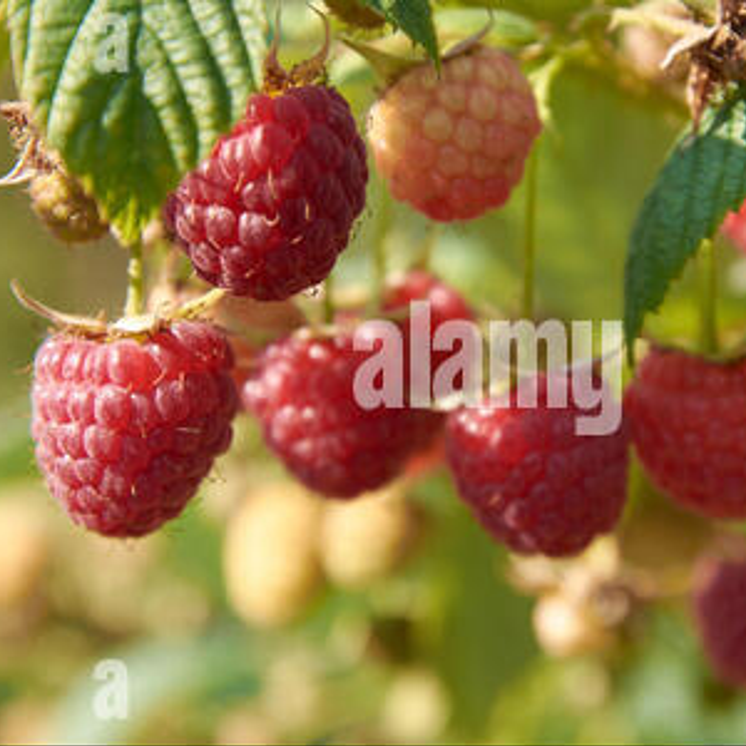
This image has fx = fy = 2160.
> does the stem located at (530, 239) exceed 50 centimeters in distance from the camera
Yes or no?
No
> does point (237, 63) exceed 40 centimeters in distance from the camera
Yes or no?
No
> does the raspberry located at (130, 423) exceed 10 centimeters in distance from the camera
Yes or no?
Yes
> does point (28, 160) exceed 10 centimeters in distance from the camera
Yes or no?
Yes
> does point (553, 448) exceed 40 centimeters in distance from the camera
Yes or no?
No
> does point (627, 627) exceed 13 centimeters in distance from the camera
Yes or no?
Yes
